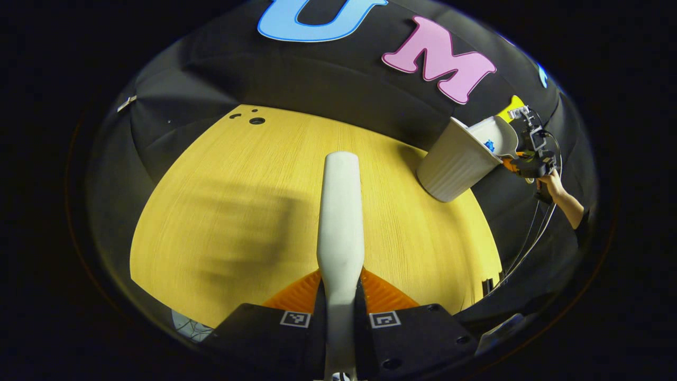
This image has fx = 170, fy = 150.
- farthest of the yellow desktop at (x=238, y=211) and the surface at (x=218, y=87): surface at (x=218, y=87)
- farther from lens, the bin at (x=455, y=162) or the surface at (x=321, y=258): bin at (x=455, y=162)
- camera range to the white broom at (x=339, y=211) (inches): 5
- farther item, the surface at (x=308, y=193) vs the surface at (x=304, y=82): surface at (x=304, y=82)
- the surface at (x=282, y=142) distance from lens (inches): 17
